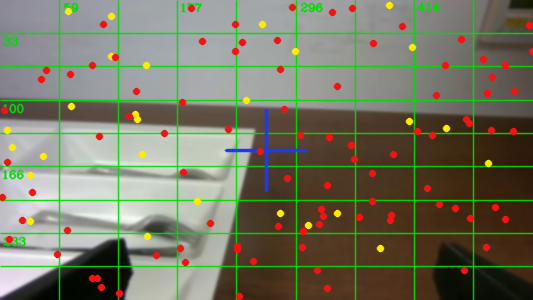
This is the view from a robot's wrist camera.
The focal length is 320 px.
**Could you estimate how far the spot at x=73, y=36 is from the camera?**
22.9 inches

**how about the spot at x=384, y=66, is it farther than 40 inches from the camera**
nope

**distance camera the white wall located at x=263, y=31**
21.6 inches

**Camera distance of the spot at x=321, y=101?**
23.9 inches

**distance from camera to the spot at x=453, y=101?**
22.9 inches

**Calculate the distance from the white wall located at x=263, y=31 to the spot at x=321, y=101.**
6.6 inches

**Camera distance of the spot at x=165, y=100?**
24.9 inches

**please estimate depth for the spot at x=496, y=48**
20.8 inches

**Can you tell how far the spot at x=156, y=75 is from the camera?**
23.9 inches

